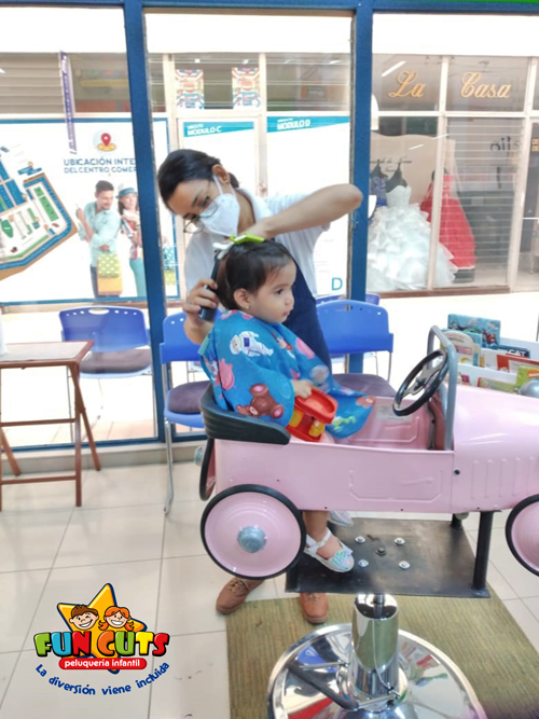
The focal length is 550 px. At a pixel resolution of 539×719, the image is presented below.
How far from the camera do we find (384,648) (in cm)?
149

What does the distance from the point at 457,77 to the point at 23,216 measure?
2817mm

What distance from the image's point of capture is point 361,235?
292 cm

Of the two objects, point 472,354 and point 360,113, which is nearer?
point 472,354

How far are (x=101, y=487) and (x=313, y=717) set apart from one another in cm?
166

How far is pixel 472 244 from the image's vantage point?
384 centimetres

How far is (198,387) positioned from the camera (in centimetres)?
266

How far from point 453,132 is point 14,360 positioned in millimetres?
3017

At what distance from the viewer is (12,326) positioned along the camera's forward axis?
3062mm

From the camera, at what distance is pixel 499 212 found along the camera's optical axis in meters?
3.72

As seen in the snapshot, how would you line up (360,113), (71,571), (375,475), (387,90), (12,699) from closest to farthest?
1. (375,475)
2. (12,699)
3. (71,571)
4. (360,113)
5. (387,90)

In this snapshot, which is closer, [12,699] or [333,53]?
[12,699]

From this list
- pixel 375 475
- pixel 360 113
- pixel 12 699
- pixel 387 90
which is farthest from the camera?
pixel 387 90

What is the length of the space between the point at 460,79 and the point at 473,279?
4.37ft

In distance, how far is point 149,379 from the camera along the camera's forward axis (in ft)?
10.8

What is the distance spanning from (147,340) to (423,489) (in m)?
2.18

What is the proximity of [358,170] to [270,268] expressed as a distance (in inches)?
75.2

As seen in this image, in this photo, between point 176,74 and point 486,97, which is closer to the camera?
point 176,74

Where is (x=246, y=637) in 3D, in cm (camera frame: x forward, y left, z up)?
(188, 8, -96)

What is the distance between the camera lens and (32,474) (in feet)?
9.82

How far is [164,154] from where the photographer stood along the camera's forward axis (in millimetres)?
2811

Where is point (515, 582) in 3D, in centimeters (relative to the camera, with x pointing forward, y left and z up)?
(212, -96, -87)

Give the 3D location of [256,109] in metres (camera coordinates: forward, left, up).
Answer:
(2.89, 0.07, 1.33)
